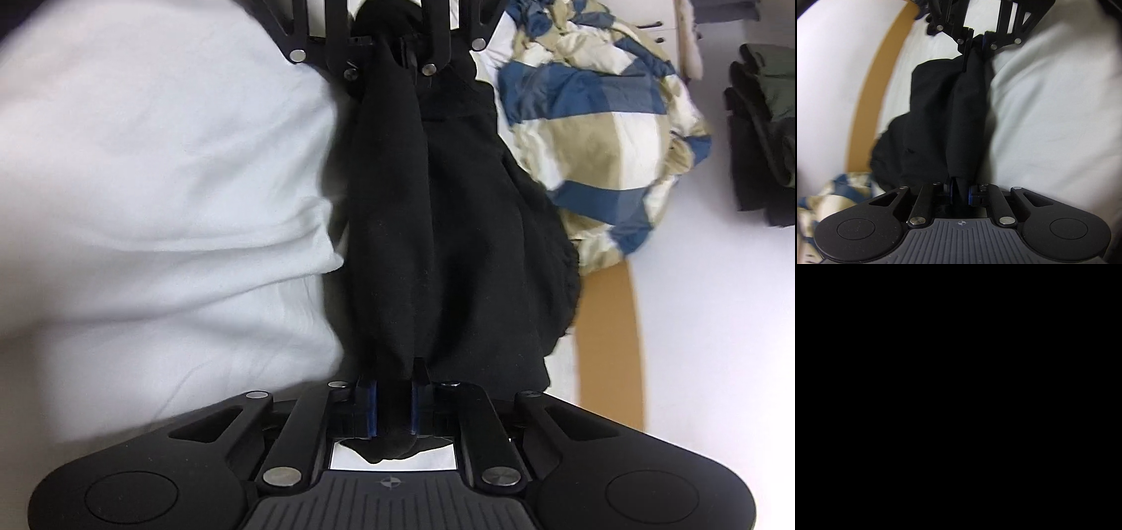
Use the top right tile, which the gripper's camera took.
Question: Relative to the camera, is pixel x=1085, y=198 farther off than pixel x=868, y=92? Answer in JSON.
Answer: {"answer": false}

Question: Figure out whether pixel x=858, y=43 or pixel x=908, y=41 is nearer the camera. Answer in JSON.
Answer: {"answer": "pixel x=858, y=43"}

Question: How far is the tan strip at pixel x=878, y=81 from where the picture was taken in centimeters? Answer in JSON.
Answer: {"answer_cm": 100.4}

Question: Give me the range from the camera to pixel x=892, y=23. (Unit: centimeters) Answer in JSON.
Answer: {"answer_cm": 94.3}

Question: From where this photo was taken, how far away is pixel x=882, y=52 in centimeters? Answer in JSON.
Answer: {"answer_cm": 96.8}

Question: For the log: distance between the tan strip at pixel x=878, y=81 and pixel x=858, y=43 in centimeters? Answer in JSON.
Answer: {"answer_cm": 40.7}

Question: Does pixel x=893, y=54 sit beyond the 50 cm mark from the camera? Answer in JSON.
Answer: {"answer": true}

